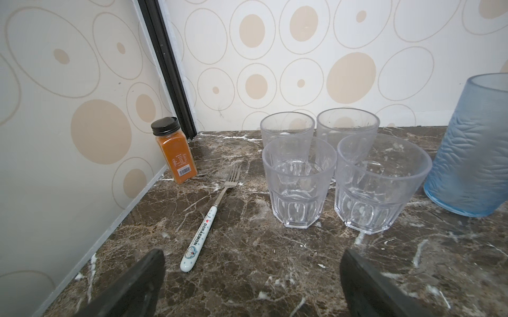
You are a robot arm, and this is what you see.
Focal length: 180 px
**Question:** Compared with the tall blue tumbler at <463, 195>, which side is the white handle on in the image, left or right? Format: JSON
**Answer:** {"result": "left"}

**Question:** In the picture, would the frosted tumbler at <302, 190> be moved right or left to get to the white handle? Format: JSON
**Answer:** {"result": "left"}

**Question:** Going by the picture alone, is the frosted tumbler at <302, 190> up or down from the white handle? One word. Format: JSON
**Answer:** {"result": "up"}

**Question:** Say whether the tall blue tumbler at <463, 195> appears up or down from the white handle in the image. Format: JSON
**Answer:** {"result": "up"}

